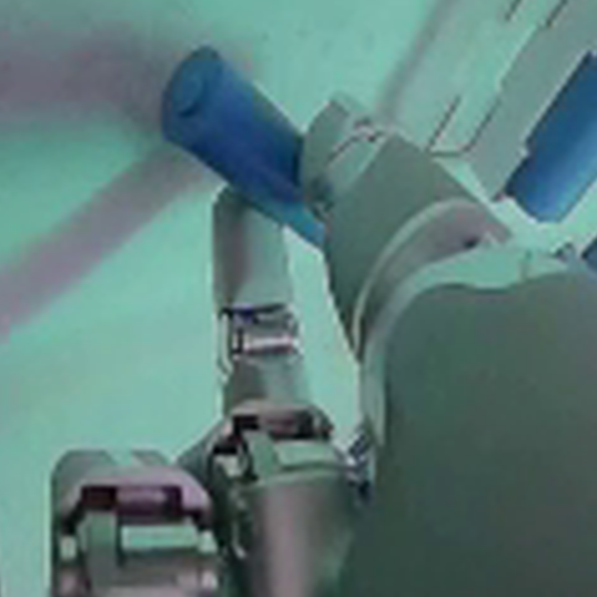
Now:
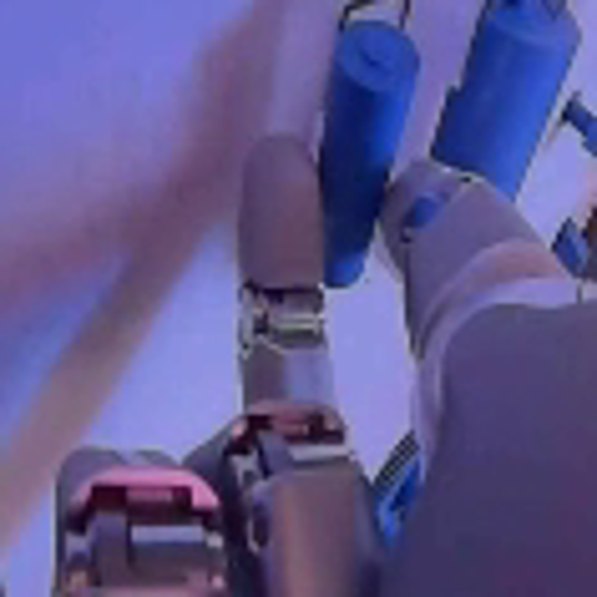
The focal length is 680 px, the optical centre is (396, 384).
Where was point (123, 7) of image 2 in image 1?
out of view
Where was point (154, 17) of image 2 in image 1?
out of view
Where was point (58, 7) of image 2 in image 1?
out of view
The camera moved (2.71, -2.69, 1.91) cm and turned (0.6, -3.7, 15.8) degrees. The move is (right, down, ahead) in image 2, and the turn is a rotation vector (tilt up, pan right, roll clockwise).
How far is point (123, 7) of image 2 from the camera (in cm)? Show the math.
In image 1: out of view, so can't triangulate
Depth ≈ 9.4 cm
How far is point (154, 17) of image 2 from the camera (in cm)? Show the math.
In image 1: out of view, so can't triangulate
Depth ≈ 9.9 cm
